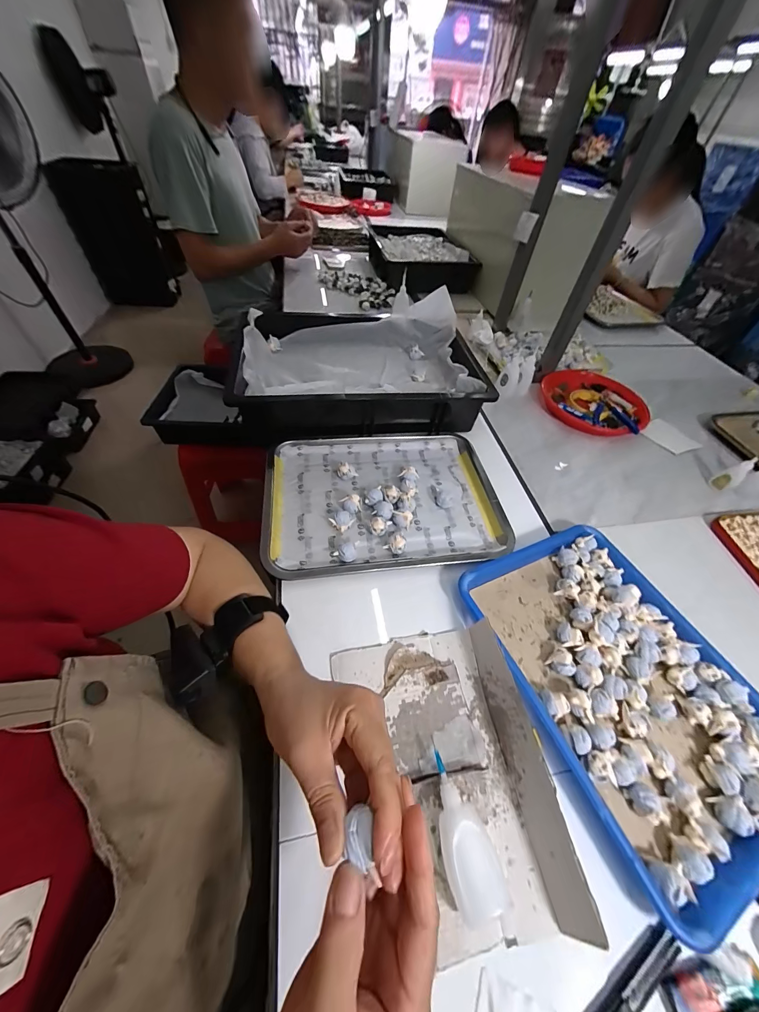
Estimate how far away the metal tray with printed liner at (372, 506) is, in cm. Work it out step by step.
Edge pixels: (260, 546), (509, 522)
Real span: about 39.1 cm
Apparent span = sqrt((509 - 260)^2 + (546 - 522)^2) = 250 px
Focal length: about 330 px
Distance from the camera = focal length * real span / apparent span = 330 * 39.1 / 250 = 51.6 cm
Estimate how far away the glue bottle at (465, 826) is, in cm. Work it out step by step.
Edge pixels: (434, 747), (488, 923)
Real span: about 15.9 cm
Apparent span = sqrt((488 - 434)^2 + (923 - 747)^2) = 184 px
Distance from the camera = focal length * real span / apparent span = 330 * 15.9 / 184 = 28.5 cm
